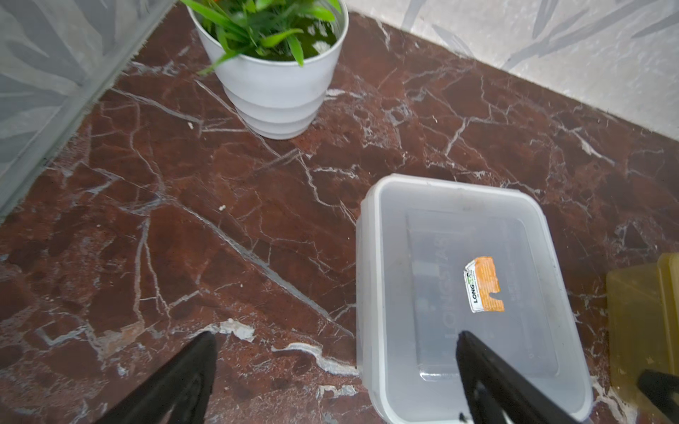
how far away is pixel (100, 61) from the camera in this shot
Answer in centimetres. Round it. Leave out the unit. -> 33
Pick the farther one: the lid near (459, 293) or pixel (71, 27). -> pixel (71, 27)
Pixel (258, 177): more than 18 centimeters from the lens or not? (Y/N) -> Y.
